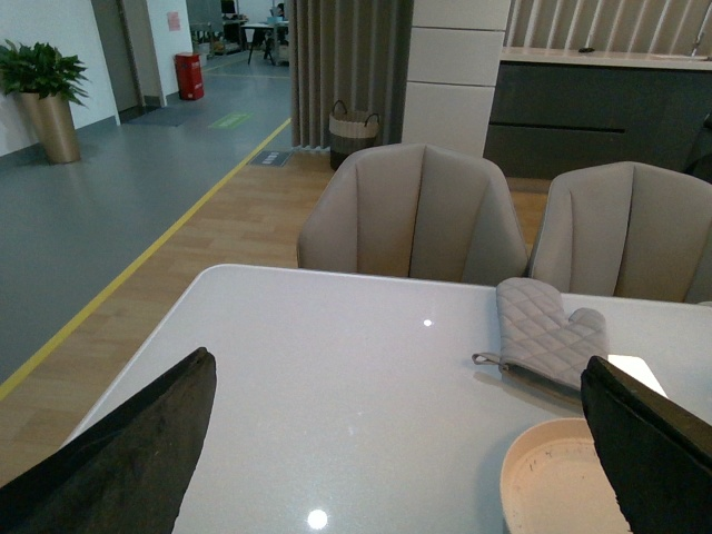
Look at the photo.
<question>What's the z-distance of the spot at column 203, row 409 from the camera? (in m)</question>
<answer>I'd estimate 0.093 meters.</answer>
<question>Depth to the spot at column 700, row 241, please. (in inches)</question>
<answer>Maybe 33.5 inches.</answer>
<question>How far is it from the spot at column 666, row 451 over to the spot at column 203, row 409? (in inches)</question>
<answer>Roughly 3.4 inches in a straight line.</answer>
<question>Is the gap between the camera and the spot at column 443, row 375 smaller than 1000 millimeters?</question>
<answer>Yes</answer>
